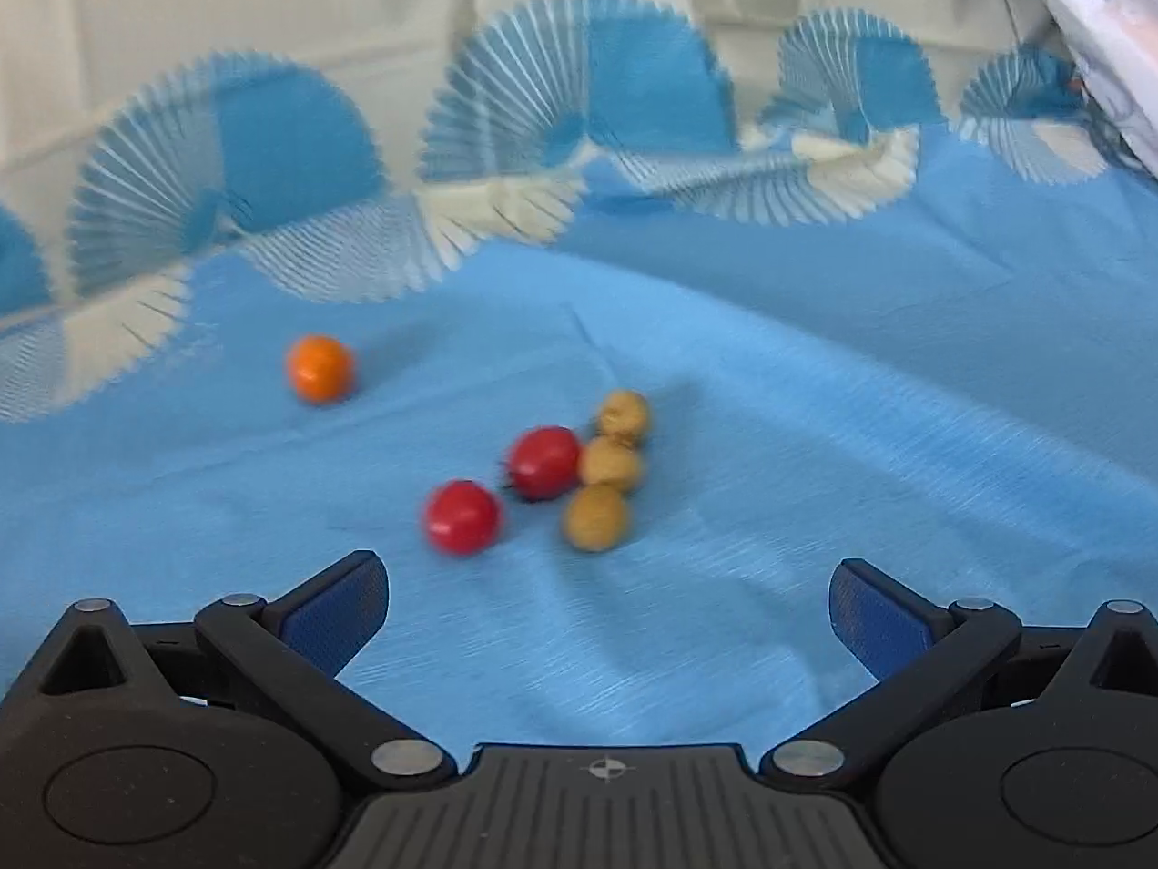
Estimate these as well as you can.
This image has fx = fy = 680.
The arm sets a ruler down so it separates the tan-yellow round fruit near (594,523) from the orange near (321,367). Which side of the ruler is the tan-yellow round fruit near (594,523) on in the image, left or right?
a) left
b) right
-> b)
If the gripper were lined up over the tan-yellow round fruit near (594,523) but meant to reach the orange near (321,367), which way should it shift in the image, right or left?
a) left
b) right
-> a)
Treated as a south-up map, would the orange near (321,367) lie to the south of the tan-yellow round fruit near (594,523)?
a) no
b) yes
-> b)
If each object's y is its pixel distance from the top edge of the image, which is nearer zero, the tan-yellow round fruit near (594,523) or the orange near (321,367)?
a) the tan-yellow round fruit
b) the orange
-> b)
